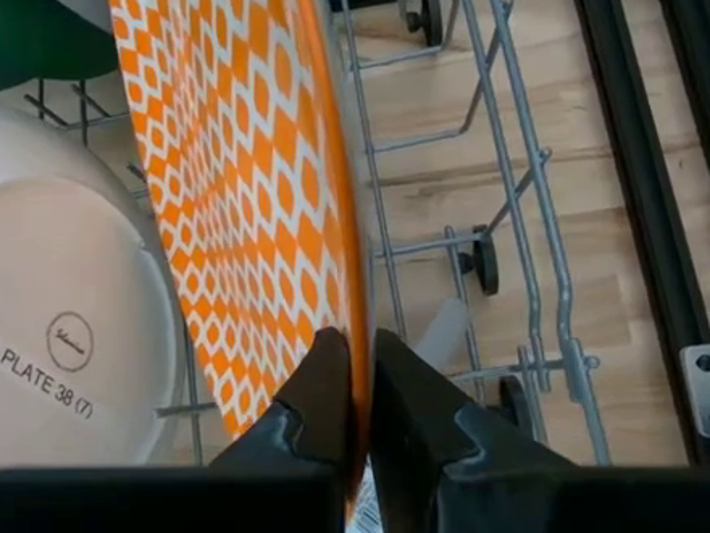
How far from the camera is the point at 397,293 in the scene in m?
0.353

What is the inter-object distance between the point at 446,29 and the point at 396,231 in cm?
15.5

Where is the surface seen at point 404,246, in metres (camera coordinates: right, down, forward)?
(0.032, -0.014, 0.358)

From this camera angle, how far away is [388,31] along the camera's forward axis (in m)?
0.388

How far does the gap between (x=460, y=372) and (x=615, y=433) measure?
97 millimetres

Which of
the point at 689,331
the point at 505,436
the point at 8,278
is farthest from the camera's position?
the point at 689,331

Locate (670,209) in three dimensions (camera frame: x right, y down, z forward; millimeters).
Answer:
(195, -36, 339)

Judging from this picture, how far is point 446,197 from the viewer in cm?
36.2

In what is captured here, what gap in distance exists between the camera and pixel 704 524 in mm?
37

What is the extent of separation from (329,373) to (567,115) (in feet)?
1.123

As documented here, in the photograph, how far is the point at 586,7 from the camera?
0.369m

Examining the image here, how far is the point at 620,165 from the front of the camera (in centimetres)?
35.7

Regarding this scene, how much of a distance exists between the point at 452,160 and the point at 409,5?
0.125 m

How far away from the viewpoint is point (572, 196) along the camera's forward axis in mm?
357

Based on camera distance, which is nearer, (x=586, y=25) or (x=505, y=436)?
(x=505, y=436)

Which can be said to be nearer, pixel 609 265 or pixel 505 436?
pixel 505 436

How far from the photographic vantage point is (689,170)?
355mm
